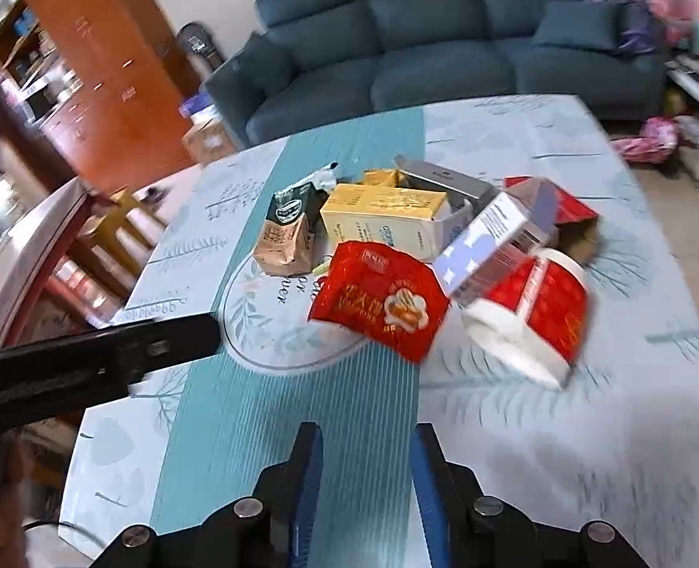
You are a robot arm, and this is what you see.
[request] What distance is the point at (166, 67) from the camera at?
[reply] 2035 mm.
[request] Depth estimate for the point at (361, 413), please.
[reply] 254 mm.
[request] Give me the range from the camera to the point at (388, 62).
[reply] 1579 mm.
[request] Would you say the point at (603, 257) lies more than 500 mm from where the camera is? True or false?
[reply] False.
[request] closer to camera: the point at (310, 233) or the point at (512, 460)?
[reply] The point at (512, 460).
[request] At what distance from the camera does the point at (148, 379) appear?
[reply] 347 mm.
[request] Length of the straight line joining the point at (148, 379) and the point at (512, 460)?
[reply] 346 mm.
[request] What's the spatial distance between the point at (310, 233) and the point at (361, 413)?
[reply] 194 mm.
